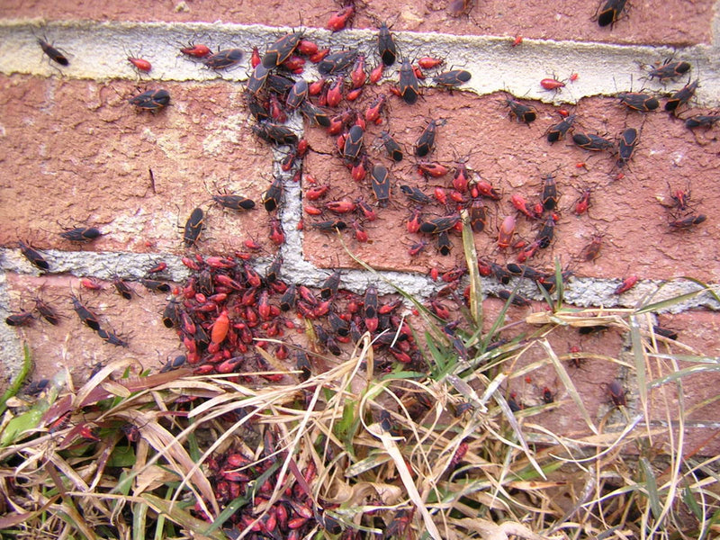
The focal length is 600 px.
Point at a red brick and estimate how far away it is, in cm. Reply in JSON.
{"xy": [524, 176], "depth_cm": 19.2}
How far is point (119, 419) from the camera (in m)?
0.20
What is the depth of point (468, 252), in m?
0.20
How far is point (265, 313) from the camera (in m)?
0.20
